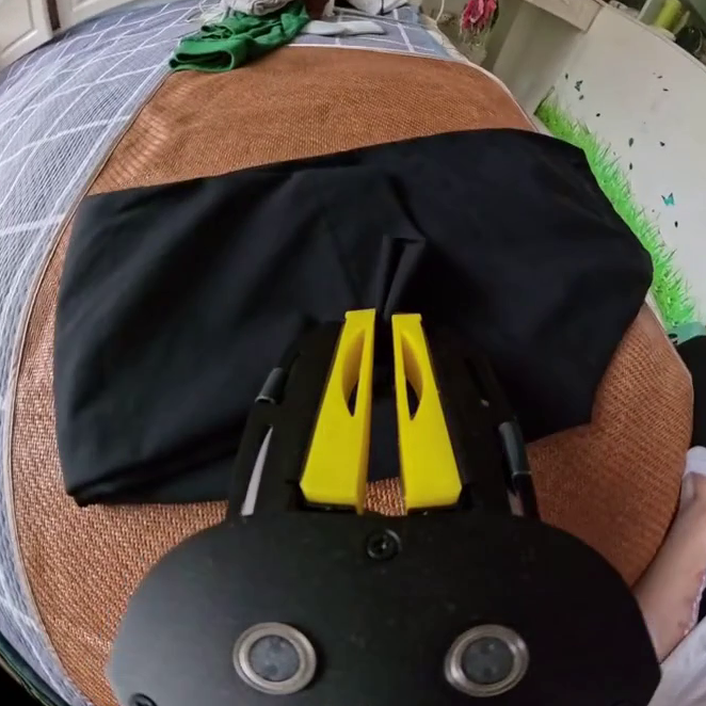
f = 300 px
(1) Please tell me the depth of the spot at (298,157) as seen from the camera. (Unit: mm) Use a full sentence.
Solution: The spot at (298,157) lies at roughly 457 mm from the camera.
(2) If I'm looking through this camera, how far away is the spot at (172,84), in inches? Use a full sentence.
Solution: The distance between the lens and the spot at (172,84) is 19.8 in.
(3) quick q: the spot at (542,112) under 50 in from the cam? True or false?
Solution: false
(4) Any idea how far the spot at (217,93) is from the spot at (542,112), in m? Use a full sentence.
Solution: A straight line from the spot at (217,93) to the spot at (542,112) would be 2.821 m long.
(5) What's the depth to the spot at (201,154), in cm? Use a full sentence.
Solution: Seen from the camera, the spot at (201,154) lies at a depth of 43.8 cm.
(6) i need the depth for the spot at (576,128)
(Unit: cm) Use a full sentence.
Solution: The estimated depth of the spot at (576,128) from the camera is 152.6 cm.
